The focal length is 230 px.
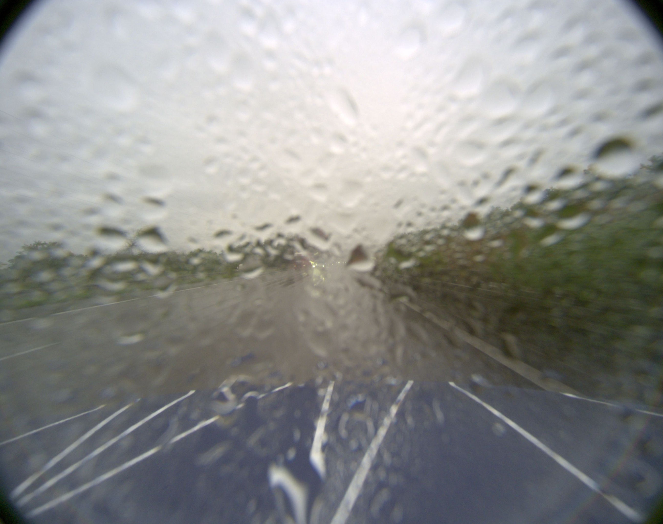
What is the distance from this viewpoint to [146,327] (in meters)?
6.34

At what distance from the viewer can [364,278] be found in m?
21.0

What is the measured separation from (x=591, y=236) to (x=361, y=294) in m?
6.35

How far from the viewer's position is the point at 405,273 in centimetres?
1085

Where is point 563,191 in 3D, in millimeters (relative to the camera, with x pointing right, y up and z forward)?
(29982, 9442, 30250)

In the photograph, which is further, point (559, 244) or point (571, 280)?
point (559, 244)

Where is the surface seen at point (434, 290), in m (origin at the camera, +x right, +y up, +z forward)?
(3.50, -0.88, 8.01)

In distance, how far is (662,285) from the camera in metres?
2.50

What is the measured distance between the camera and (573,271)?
3.20 m

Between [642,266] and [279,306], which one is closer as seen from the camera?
[642,266]

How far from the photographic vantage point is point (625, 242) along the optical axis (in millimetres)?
3074

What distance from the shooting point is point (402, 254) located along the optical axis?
12.5m

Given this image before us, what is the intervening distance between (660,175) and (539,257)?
3351cm

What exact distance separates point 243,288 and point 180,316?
8.38 meters

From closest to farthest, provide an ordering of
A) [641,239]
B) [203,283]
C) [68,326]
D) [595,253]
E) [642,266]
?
[642,266], [641,239], [595,253], [68,326], [203,283]

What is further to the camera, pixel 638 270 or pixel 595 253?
pixel 595 253

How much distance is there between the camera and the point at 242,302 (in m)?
9.78

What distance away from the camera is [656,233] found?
2.58m

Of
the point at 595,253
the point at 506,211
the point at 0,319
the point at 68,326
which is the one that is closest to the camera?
the point at 595,253

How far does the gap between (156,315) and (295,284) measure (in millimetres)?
9524

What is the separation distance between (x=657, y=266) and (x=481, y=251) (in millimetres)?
4359

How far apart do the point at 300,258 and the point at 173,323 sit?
45.9 metres

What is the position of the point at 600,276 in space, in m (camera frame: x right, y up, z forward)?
(3.48, -0.16, 3.02)
